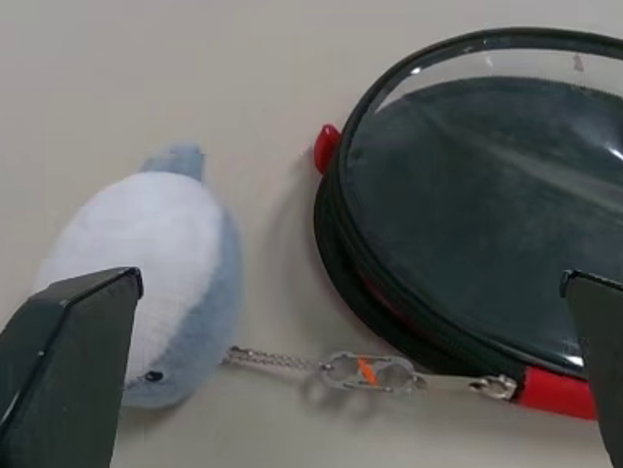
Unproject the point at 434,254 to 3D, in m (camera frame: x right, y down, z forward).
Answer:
(0.042, 0.007, 0.220)

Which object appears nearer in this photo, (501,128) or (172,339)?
(172,339)

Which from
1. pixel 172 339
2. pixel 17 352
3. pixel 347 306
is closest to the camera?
pixel 17 352

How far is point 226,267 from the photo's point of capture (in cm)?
19.5

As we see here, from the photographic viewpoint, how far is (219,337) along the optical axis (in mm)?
198

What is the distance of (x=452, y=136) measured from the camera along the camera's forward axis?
9.85 inches

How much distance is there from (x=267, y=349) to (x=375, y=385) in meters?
0.041

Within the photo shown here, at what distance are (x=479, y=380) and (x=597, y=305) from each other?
0.112 m

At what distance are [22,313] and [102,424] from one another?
1.9 centimetres

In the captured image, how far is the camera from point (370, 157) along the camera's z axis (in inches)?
9.70

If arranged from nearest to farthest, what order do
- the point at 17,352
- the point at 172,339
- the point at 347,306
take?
the point at 17,352 → the point at 172,339 → the point at 347,306

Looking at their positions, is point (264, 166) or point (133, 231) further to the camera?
point (264, 166)

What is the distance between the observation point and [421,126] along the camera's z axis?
25.4cm

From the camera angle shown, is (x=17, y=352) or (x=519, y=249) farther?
(x=519, y=249)

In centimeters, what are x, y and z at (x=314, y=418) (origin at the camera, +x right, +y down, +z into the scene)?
(0.1, 6.3, 21.7)

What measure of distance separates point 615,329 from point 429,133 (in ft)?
0.561

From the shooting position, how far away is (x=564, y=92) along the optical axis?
0.258 metres

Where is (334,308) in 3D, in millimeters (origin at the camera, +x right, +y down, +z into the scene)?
(9, 28, 243)

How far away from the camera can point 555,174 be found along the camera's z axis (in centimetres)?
23.8

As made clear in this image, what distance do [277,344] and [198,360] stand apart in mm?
46

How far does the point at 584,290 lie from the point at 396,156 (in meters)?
0.152

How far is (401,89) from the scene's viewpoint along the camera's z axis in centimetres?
26.6

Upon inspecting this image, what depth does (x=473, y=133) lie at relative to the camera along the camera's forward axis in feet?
0.821
